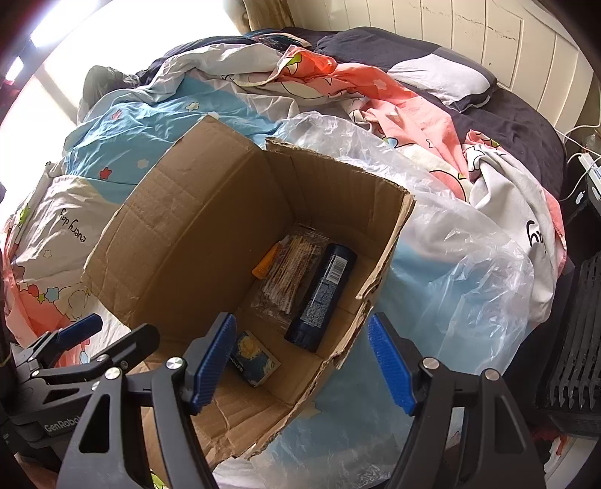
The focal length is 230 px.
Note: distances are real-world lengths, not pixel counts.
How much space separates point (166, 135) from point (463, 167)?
55.4 cm

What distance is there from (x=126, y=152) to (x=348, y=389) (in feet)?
1.910

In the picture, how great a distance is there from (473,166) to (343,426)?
372 mm

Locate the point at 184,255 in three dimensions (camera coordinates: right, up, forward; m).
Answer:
(-0.116, 0.001, 0.209)

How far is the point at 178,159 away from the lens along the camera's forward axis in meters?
0.201

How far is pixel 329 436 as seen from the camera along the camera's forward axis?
204mm

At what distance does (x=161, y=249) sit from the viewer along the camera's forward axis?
0.191 m

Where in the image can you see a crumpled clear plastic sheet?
(450, 245)

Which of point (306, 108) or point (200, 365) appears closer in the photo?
point (200, 365)

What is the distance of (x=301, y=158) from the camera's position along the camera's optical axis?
214 mm

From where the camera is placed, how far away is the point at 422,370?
0.233 feet

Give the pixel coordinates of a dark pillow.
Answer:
(431,71)

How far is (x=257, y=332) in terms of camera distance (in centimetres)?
30.2

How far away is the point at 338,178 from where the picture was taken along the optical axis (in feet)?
0.693

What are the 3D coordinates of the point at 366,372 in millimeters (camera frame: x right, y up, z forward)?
(80, -142, 250)

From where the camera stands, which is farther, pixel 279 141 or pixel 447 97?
pixel 447 97

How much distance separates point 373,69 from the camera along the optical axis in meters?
0.362

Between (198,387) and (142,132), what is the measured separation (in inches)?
20.10

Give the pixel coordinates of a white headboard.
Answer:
[469,34]

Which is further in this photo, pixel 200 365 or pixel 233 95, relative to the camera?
pixel 233 95
